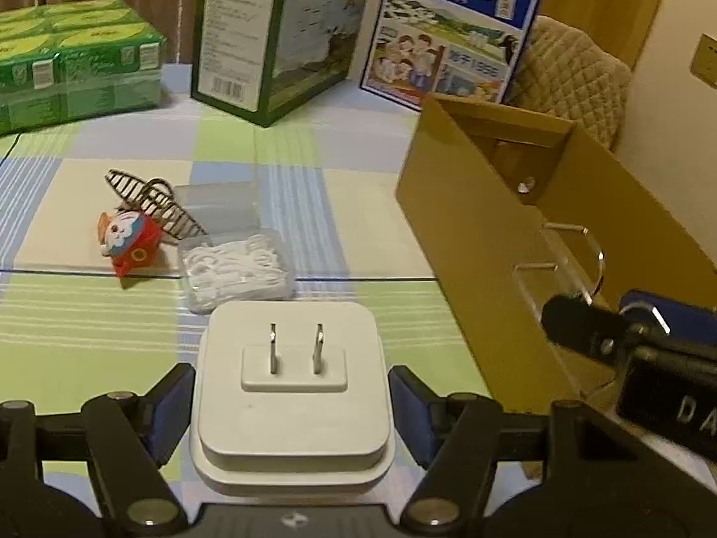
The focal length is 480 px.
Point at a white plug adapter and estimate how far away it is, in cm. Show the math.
Location: (291, 395)
Edge pixels: (194, 398), (388, 396)
Apparent size = √((388 − 194)² + (398 − 396)²) = 194 px
True size ≈ 5.1 cm
Depth = focal length × true size ÷ apparent size = 480 × 5.1 ÷ 194 = 12.6 cm
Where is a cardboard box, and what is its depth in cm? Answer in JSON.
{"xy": [487, 247], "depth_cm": 34.4}
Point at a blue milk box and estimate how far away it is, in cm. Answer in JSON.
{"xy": [455, 15], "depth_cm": 58.8}
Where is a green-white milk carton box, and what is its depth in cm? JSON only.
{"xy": [275, 35], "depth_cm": 49.8}
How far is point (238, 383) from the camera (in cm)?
12.4
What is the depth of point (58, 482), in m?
0.23
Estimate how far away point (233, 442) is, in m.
0.11
